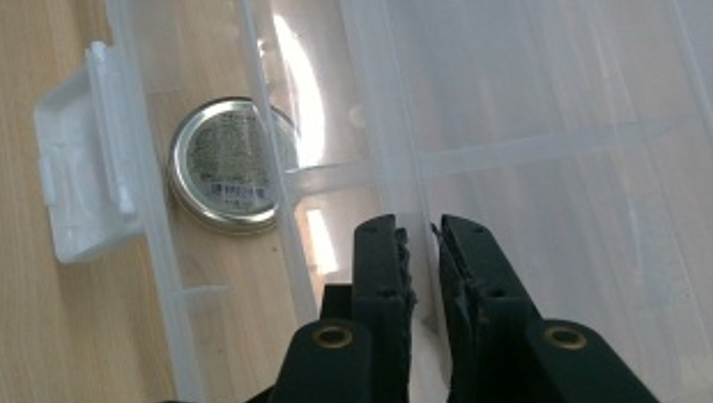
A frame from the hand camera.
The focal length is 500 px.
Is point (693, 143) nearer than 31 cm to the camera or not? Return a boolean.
True
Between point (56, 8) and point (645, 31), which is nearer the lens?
Point (645, 31).
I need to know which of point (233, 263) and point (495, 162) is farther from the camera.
Point (233, 263).
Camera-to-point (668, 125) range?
20.5 cm.
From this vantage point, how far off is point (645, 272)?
19.2 cm.
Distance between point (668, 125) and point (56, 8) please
30.6 cm.
